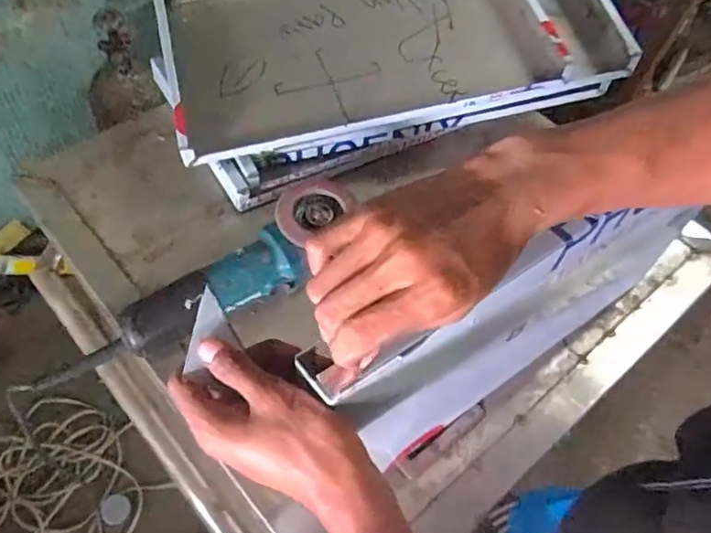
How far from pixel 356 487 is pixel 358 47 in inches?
25.02

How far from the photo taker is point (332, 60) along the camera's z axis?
78.7 cm

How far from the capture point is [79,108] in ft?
4.128

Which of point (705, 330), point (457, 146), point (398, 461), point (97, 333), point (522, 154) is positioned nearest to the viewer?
point (522, 154)

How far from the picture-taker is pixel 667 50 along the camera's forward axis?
176.2 cm

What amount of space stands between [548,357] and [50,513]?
110.8 cm

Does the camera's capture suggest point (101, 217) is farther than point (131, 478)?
No

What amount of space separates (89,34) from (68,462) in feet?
3.030

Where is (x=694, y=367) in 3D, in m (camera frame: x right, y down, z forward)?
(0.874, 0.266, 1.552)

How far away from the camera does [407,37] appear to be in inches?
31.99

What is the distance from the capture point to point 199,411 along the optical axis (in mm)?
328

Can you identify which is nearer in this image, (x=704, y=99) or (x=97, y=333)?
(x=704, y=99)

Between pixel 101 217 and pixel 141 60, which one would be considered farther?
pixel 141 60

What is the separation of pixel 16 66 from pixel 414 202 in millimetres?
1146

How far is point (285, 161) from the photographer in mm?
773

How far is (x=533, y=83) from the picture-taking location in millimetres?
765

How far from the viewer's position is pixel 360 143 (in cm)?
78.2

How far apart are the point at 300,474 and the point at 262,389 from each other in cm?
5.2

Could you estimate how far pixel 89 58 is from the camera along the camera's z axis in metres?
1.201

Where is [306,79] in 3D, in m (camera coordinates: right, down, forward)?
(-0.067, -0.245, 0.777)

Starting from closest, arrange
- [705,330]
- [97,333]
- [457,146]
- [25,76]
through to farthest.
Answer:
[97,333] < [457,146] < [25,76] < [705,330]

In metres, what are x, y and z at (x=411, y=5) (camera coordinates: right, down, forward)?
(0.076, -0.367, 0.848)

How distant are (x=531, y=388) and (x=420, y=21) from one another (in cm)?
51.3
